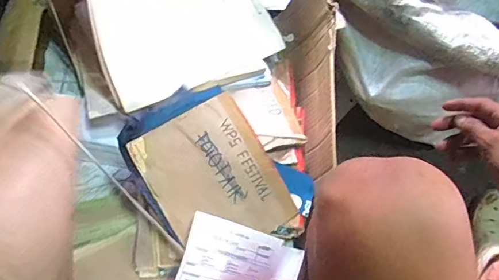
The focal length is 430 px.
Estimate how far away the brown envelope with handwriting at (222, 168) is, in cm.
61.4
